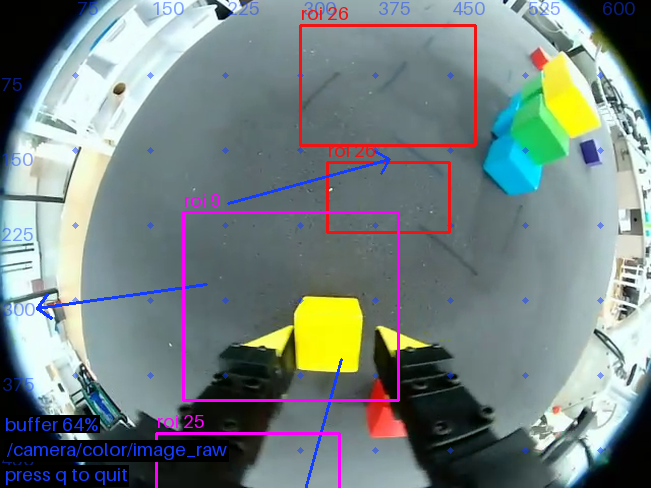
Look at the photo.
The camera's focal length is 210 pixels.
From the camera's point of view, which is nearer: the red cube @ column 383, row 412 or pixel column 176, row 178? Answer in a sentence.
The nearer one is the red cube @ column 383, row 412.
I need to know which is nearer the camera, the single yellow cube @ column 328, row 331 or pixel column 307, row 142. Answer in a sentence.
The single yellow cube @ column 328, row 331 sits closer.
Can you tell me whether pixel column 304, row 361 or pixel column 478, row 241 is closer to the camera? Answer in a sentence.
Pixel column 304, row 361 is closer to the camera.
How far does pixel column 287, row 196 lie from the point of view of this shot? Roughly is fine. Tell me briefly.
Depth: 12 centimeters.
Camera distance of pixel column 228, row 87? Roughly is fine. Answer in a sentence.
The depth is 11 centimeters.
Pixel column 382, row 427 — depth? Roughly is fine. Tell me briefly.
About 9 centimeters from the camera.
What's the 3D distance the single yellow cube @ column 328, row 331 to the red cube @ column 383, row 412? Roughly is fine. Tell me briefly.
~6 centimeters
